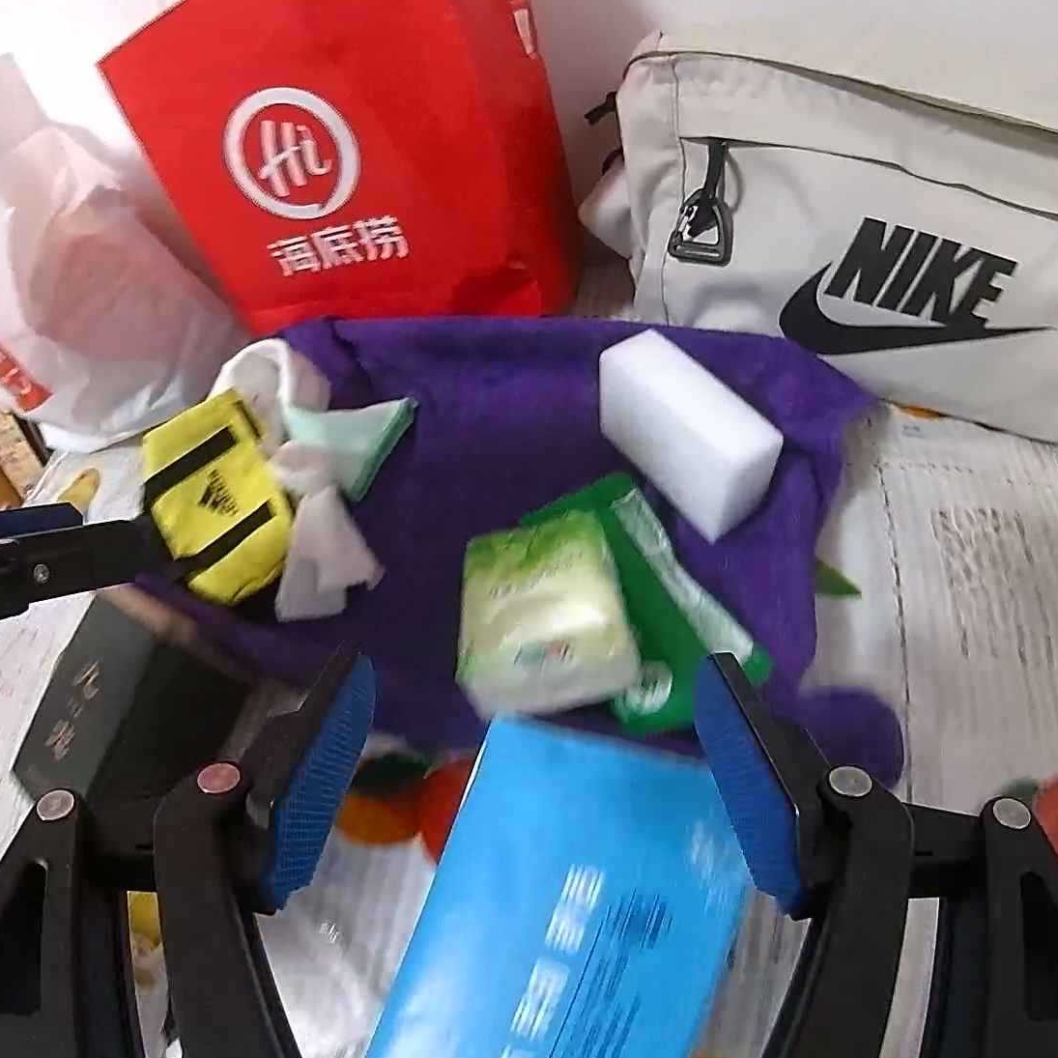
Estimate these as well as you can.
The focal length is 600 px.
Operator: what's the camera-frame offset from the purple towel at pixel (502, 438) to the blue box at pixel (567, 952) (left/right, up/down, forward/back)? Measure in centimetres.
Robot: 2.5 to the right / 15.1 down / 18.3 back
Operator: Which direction in the image, down or up, should the white sponge block at pixel (669, 415) be moved toward the blue box at pixel (567, 952)?
Robot: down
Operator: Going by the photo, to move the white sponge block at pixel (669, 415) to where the purple towel at pixel (502, 438) is, would you go right or left?
Robot: left
Operator: camera-relative depth of the blue box at pixel (567, 952) versus the white sponge block at pixel (669, 415): farther or closer?
Robot: closer
